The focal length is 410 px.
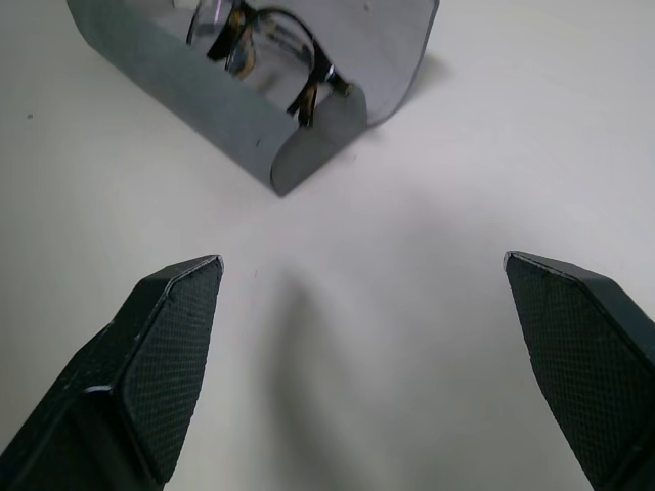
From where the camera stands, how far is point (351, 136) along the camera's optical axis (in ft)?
0.587

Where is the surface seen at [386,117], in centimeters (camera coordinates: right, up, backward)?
(3.0, 6.1, -19.1)

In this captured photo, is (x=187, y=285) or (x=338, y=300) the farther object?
(x=338, y=300)

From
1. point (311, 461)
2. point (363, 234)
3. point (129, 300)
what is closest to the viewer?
point (129, 300)

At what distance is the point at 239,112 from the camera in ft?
0.502

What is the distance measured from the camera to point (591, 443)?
0.068 m

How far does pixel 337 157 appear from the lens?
179 millimetres

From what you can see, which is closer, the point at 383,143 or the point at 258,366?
the point at 258,366

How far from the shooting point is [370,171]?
0.570 feet

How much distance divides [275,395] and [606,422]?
0.085 m

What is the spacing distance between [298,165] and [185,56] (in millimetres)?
63

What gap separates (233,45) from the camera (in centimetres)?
19.3

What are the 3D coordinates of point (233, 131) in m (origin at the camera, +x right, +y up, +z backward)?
(-0.034, 0.044, -0.156)

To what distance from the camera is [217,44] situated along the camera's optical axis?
194 millimetres

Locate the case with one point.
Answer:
[266, 92]

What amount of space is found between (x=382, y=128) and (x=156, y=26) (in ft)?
0.349

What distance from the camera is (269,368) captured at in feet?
0.415

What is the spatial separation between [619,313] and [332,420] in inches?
3.18
